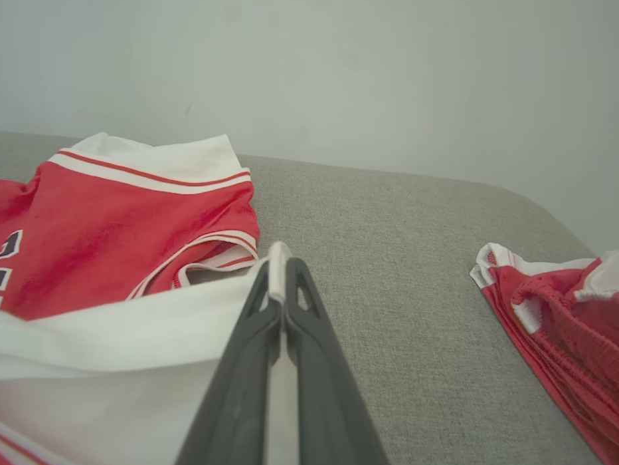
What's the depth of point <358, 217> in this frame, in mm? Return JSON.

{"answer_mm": 282}

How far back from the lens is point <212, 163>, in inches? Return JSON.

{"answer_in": 10.2}

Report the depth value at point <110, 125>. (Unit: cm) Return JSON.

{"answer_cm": 52.2}

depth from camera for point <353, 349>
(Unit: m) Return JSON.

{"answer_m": 0.169}

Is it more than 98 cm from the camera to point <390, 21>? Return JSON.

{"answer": false}

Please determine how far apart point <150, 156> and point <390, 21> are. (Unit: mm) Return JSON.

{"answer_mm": 385}

